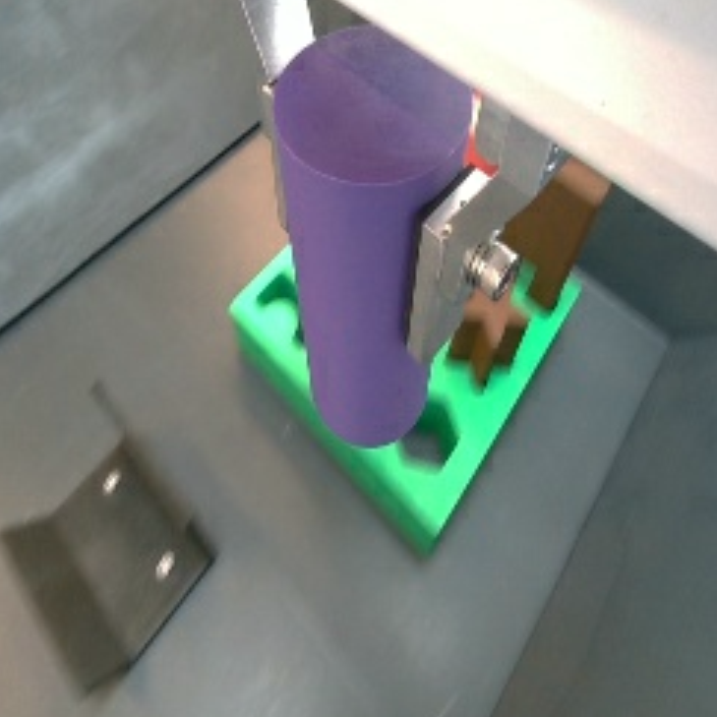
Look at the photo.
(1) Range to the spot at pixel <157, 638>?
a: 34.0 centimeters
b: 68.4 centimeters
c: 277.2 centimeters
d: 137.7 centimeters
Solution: a
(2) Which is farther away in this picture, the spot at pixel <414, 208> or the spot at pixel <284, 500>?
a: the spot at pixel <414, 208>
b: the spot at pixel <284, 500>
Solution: b
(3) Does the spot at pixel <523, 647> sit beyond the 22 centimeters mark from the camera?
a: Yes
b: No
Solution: a
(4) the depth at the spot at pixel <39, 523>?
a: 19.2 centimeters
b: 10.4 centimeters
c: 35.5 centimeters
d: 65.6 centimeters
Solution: c
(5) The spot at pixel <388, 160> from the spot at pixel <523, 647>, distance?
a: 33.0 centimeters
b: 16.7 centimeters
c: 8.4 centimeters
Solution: a
